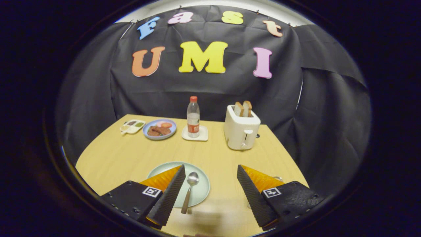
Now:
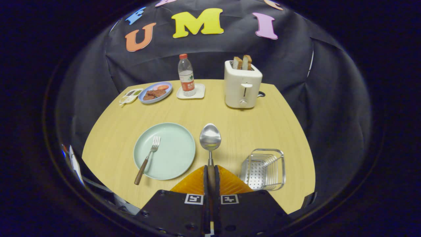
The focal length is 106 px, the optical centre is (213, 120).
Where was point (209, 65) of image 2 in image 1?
[208, 105]
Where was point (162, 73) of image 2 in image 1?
[163, 108]
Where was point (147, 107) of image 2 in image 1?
[152, 143]
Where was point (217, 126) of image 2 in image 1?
[223, 166]
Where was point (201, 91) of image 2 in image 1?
[205, 133]
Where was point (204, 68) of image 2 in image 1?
[204, 108]
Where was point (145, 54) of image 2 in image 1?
[149, 83]
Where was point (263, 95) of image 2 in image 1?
[259, 136]
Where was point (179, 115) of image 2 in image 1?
[186, 155]
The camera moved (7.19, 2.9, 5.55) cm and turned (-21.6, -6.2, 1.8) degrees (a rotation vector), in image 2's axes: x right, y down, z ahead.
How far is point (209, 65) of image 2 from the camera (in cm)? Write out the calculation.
In image 1: (208, 105)
Lens distortion: too large to triangulate
Depth: about 64.8 cm
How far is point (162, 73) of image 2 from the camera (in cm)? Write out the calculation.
In image 1: (163, 108)
Lens distortion: too large to triangulate
Depth: about 69.2 cm
